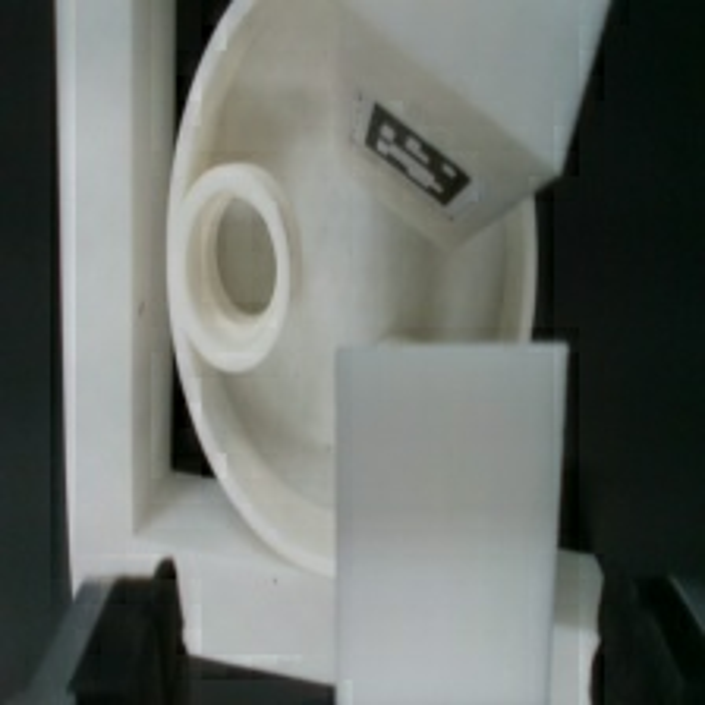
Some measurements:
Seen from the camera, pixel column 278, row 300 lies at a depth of 14.0 cm.
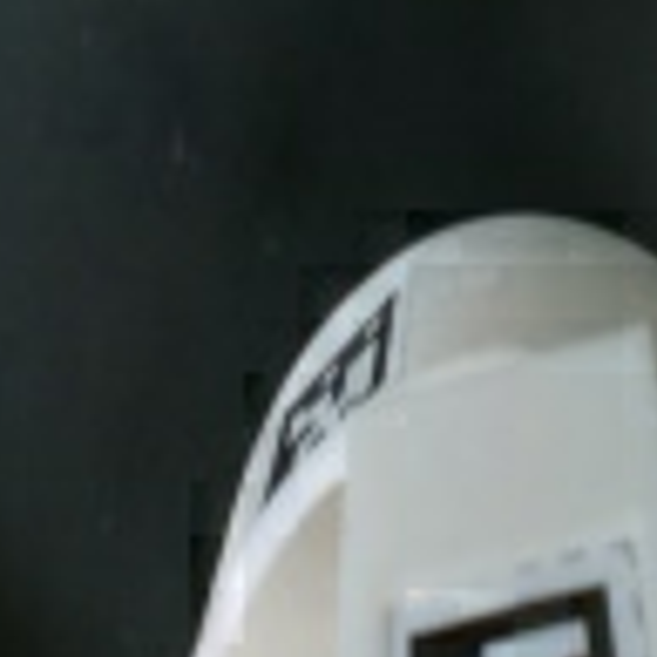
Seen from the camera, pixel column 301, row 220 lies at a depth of 15.7 cm.
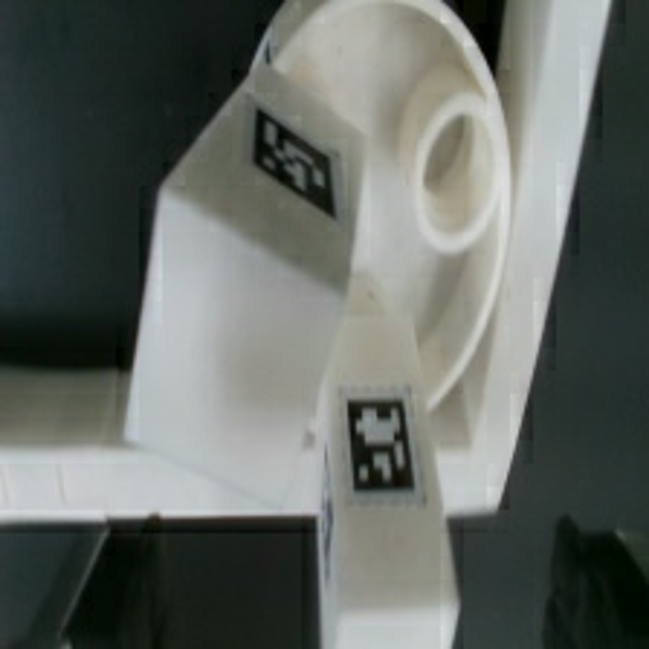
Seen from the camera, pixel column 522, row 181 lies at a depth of 16.4 cm.
